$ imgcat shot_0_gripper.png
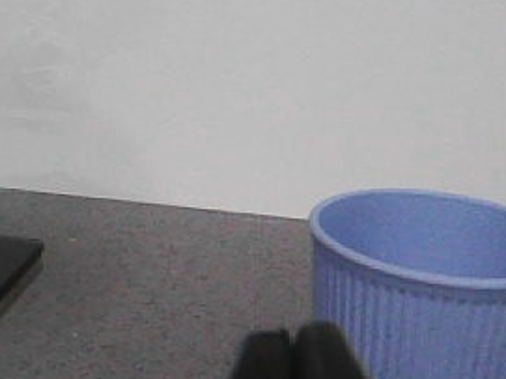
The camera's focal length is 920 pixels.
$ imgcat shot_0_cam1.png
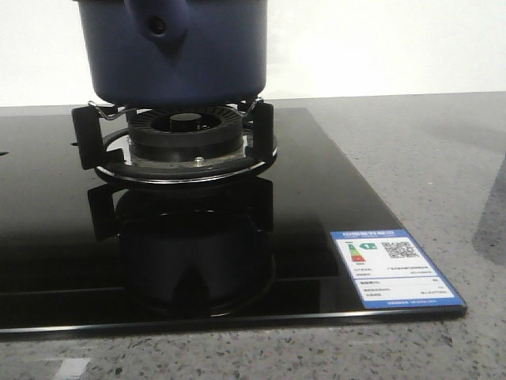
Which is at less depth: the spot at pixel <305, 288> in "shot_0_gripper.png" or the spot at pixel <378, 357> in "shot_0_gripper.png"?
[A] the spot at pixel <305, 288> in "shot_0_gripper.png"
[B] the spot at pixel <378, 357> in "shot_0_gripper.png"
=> B
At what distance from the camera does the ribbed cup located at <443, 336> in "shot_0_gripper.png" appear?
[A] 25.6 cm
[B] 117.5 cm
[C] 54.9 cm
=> A
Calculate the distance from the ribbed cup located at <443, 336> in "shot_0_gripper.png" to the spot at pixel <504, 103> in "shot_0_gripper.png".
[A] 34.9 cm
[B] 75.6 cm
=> A
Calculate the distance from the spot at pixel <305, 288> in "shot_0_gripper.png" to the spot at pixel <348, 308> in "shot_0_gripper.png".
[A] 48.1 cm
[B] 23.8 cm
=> B
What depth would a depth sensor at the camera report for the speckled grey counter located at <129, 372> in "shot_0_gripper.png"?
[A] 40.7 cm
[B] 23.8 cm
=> A
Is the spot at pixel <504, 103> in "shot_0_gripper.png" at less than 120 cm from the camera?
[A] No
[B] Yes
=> B
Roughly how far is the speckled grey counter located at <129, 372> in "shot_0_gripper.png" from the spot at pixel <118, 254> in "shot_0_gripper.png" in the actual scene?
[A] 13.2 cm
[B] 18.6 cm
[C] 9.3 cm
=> A
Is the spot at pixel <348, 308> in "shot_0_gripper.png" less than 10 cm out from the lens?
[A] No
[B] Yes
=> A
